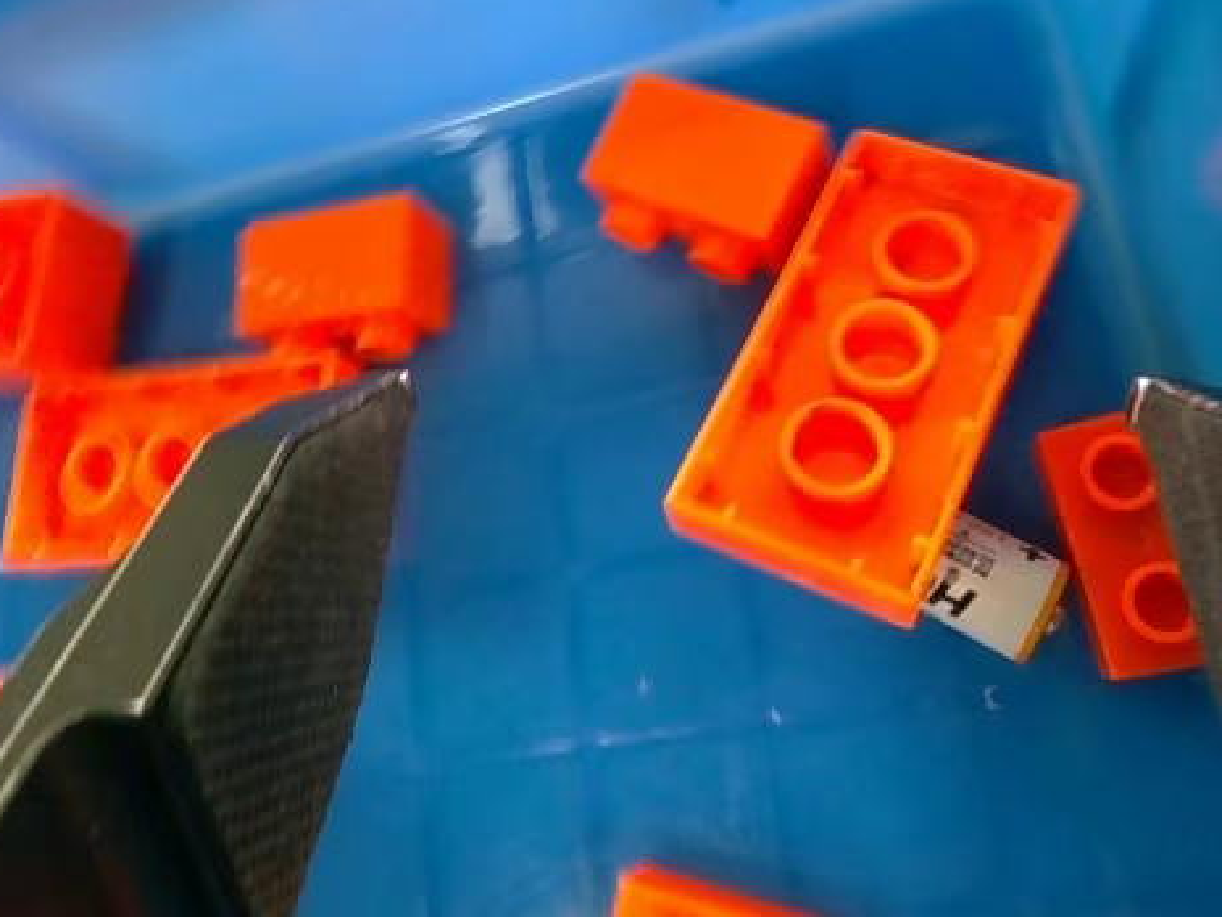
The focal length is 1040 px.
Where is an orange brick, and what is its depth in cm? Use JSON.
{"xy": [696, 164], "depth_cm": 15.3}
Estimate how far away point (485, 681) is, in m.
0.154
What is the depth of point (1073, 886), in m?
0.125
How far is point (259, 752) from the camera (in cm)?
6.7
